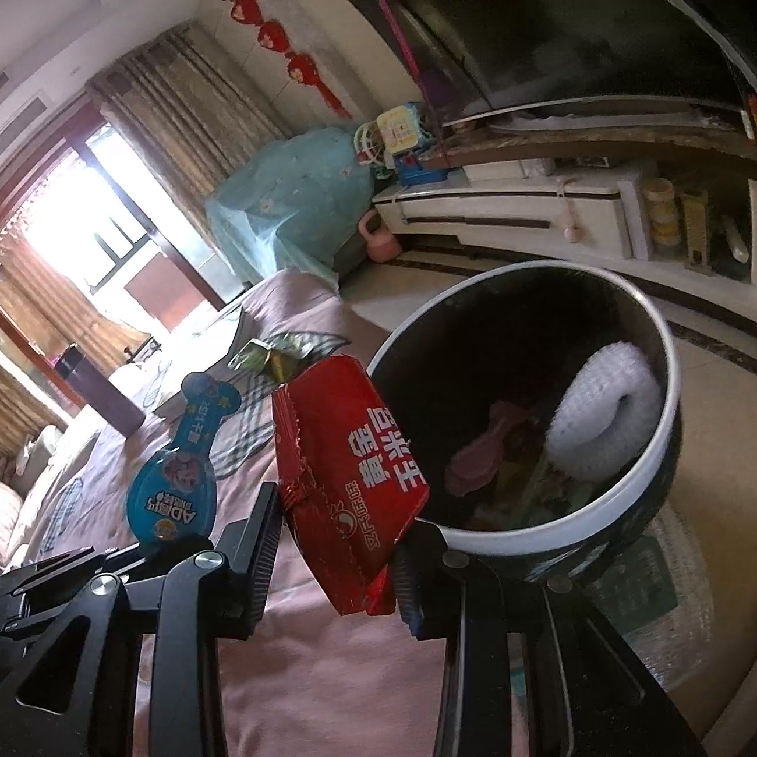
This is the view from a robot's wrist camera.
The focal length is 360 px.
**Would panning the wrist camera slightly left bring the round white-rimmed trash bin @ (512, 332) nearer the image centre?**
no

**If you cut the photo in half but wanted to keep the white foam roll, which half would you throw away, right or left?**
left

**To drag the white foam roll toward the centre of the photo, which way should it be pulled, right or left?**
left

